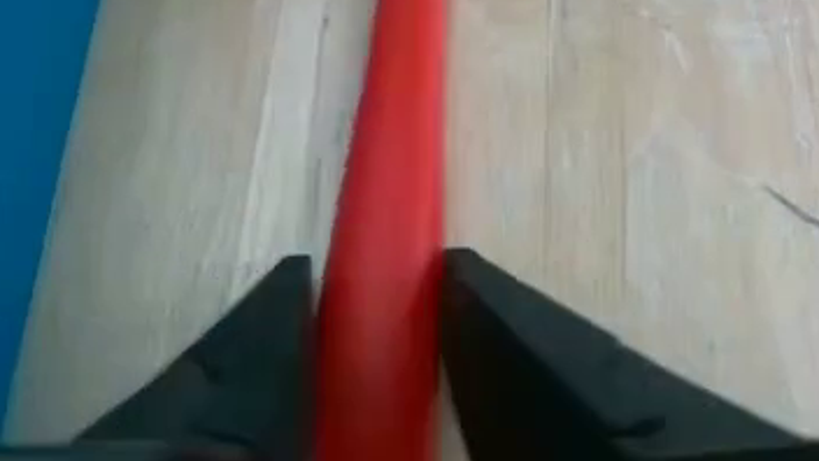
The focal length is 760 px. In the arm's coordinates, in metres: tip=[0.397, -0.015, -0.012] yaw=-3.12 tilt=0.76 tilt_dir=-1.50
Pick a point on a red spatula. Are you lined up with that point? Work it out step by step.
Red spatula: at (392, 71)
Where the gripper would land, going straight down: (369, 279)
Gap right in the picture ≈ 0.005 m
Gap up in the picture ≈ 0.027 m
Picture right, in the arm's axes = (cos(yaw), sin(yaw)) = (cos(-3.12), sin(-3.12)) = (-1.000, -0.022)
Picture up, in the arm's axes = (-sin(yaw), cos(yaw)) = (0.022, -1.000)
Move = gap right × picture right + gap up × picture up = 0.005 × (-1.000, -0.022) + 0.027 × (0.022, -1.000) = (-0.004, -0.027) m
Goal = tip + move = (0.397, -0.015) + (-0.004, -0.027) = (0.393, -0.042) m
Distance to move = √((-0.004)² + (-0.027)²) = 0.027 m
Lined up (within 0.02 m)? 0.027 ≥ 0.02, so no
